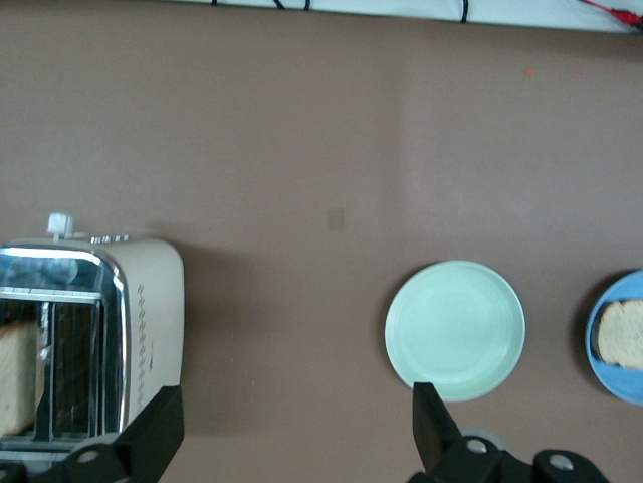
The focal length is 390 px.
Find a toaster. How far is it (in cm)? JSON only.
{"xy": [98, 297], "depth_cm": 37.1}
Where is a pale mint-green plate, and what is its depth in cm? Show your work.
Position in the image: (454, 332)
Edge pixels: (391, 304), (520, 355)
Size in the image = sqrt((520 - 391)**2 + (355 - 304)**2) = 139 px
True size ~ 20.0 cm
Depth = focal length * true size / size in the image = 390 * 20.0 / 139 = 56.1 cm
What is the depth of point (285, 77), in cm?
53.9
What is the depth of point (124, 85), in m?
0.535
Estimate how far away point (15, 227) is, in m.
0.545
